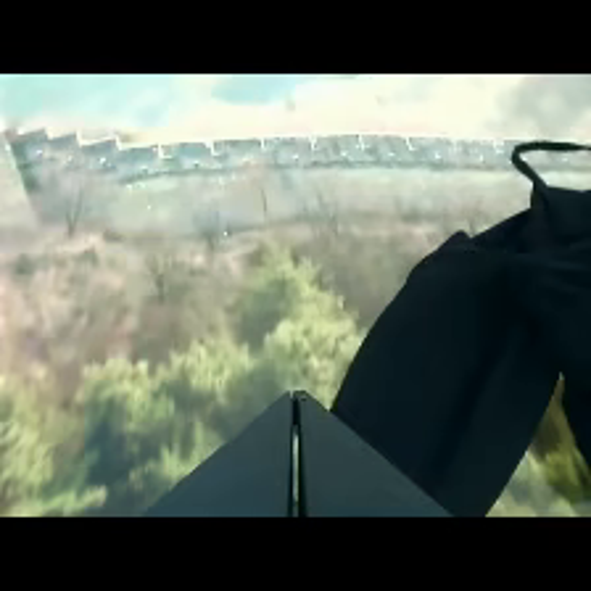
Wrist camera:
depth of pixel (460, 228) 48.3 centimeters
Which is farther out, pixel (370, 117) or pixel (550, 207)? pixel (370, 117)
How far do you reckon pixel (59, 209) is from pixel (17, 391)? 14.2 centimeters
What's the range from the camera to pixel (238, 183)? 49.6 centimeters
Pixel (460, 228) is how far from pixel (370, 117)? 11.5 centimeters
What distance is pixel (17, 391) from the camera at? 45.2 centimeters
